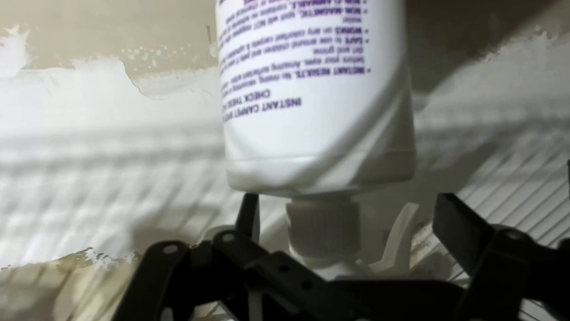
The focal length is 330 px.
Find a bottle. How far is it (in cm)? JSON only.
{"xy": [317, 117], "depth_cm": 10.3}
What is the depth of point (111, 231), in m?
0.350
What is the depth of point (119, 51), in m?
0.350
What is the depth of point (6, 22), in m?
0.336
